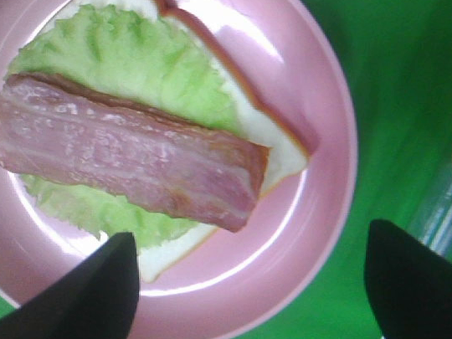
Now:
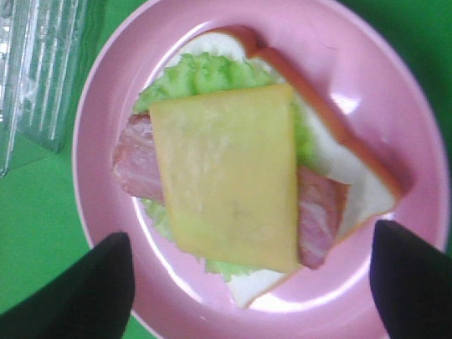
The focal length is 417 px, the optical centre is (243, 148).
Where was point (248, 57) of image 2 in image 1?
[161, 15]
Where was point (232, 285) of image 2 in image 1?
[141, 258]
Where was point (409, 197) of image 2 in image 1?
[316, 159]
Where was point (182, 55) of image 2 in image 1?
[79, 6]
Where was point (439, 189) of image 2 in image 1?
[344, 149]
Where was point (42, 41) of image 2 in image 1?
out of view
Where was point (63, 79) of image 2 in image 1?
out of view
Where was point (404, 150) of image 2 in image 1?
[311, 115]
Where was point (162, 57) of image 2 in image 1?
[45, 7]
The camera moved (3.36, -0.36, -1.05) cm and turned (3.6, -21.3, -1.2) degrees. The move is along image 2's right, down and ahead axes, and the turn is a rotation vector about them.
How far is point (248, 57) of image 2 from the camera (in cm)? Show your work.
In image 1: (161, 15)
Lens distortion: small
Corrected for the turn = (161, 15) rotated by (-3.6, 21.3, 1.2) degrees = (320, 44)
Parallax in x = 320 - 248 = 72 px
Pixels from centre = 320 - 243 = 77 px
Depth = (focal length × move right - pixels from centre × move ahead) / parallax = (417 × 3.36 - 77 × (-1.05)) / 72 = (1401.12 - (-80.85)) / 72 = 1481.97 / 72 = 20.6 cm
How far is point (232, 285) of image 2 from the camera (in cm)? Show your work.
In image 1: (141, 258)
Lens distortion: small
Corrected for the turn = (141, 258) rotated by (-3.6, 21.3, 1.2) degrees = (295, 284)
Parallax in x = 295 - 232 = 63 px
Pixels from centre = 295 - 243 = 52 px
Depth = (focal length × move right - pixels from centre × move ahead) / parallax = (417 × 3.36 - 52 × (-1.05)) / 63 = (1401.12 - (-54.6)) / 63 = 1455.72 / 63 = 23.1 cm
